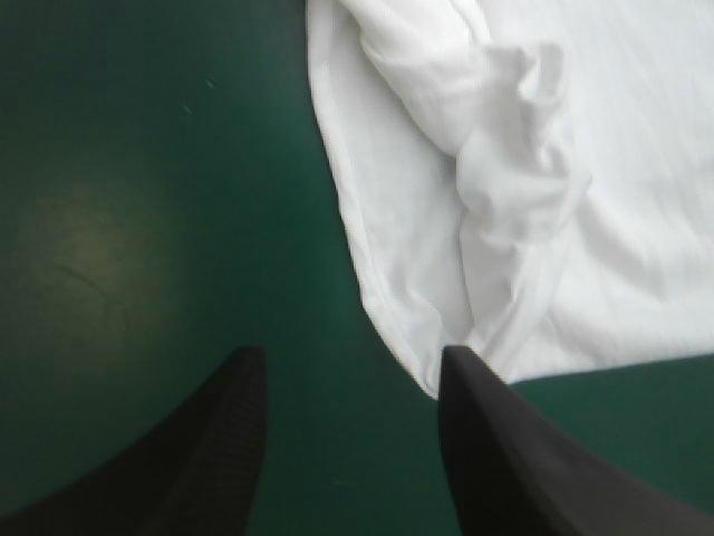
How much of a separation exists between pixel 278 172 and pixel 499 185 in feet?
0.285

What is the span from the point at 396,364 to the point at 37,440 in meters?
0.157

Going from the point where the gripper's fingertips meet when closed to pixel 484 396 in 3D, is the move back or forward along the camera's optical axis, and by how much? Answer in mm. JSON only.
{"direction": "back", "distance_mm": 27}

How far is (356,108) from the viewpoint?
221 millimetres

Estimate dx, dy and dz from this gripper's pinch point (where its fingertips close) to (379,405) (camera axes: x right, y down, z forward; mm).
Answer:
(11, 42, 124)

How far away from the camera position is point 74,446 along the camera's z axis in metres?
0.240

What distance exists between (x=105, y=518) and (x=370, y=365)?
0.185 m

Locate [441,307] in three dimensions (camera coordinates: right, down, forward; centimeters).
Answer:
(3.8, 2.9, 23.5)

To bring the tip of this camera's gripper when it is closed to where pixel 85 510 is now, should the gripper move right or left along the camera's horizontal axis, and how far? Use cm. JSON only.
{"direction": "left", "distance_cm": 3.1}

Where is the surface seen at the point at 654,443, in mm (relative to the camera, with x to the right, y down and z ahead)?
(138, 93, 255)

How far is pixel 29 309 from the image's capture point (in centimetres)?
22.7

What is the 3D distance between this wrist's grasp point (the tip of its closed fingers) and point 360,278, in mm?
113

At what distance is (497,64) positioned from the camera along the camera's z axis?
199mm

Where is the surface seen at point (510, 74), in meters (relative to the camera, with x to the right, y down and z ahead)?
(0.056, -0.059, 0.198)

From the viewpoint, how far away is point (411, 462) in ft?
0.821

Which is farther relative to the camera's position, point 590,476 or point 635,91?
point 635,91

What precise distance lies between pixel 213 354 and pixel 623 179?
186 mm

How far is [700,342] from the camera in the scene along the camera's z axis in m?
0.245

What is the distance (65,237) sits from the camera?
22.3cm

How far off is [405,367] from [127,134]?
148mm

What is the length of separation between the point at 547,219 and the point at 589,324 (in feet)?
0.208

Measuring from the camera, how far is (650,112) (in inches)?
8.92

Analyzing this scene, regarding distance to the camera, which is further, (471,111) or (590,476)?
(471,111)

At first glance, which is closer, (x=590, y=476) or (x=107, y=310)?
(x=590, y=476)

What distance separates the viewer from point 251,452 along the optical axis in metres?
0.104
